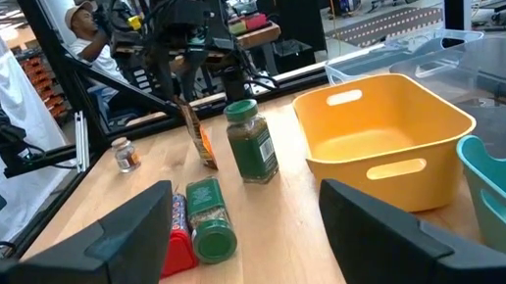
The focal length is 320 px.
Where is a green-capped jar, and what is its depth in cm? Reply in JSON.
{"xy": [214, 237], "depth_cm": 31.6}
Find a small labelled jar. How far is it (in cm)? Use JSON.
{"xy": [126, 157], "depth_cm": 62.8}
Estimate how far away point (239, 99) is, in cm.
73.0
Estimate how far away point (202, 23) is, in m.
0.44
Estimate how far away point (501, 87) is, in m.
0.43
